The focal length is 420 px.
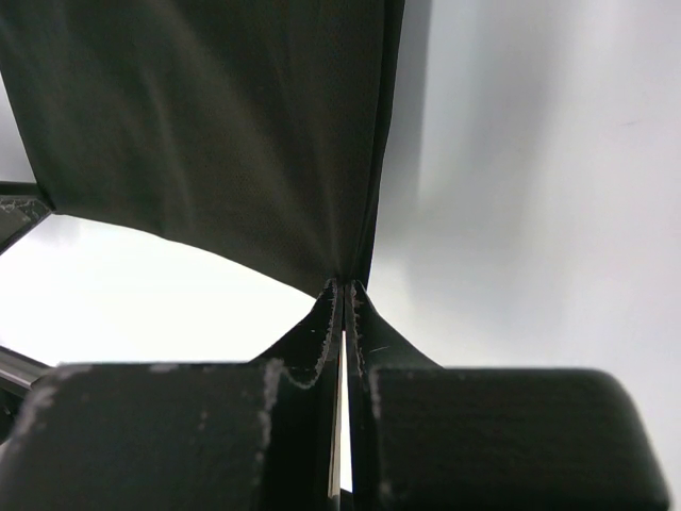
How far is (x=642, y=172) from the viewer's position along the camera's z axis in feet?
0.44

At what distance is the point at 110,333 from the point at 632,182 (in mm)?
345

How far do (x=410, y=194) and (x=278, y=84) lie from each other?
2.69 inches

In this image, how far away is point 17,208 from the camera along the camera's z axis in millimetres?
250

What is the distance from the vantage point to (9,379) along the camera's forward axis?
43.0 centimetres

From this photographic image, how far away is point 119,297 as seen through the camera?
0.30 metres

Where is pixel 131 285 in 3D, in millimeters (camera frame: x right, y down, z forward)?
(-148, 19, 286)

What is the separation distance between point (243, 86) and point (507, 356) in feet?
0.52

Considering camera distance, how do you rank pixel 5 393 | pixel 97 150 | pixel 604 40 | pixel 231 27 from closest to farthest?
pixel 604 40 < pixel 231 27 < pixel 97 150 < pixel 5 393

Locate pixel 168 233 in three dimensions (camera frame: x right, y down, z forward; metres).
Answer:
(-0.102, -0.014, 0.240)

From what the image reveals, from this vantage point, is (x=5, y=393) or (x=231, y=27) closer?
(x=231, y=27)

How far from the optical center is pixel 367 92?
0.471 ft

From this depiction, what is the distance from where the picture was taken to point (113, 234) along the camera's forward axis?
0.28 metres

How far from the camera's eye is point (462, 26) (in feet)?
0.47

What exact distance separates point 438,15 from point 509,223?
0.260ft

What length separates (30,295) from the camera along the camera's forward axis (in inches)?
14.27

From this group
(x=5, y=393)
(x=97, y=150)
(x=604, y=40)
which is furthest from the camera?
(x=5, y=393)

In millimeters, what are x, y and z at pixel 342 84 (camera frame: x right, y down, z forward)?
(-1, -61, 145)

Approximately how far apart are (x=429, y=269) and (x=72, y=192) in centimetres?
23.2

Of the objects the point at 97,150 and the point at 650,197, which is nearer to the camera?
the point at 650,197

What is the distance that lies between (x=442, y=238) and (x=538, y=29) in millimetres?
81

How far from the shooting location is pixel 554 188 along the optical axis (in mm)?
148

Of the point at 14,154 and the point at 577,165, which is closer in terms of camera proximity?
the point at 577,165
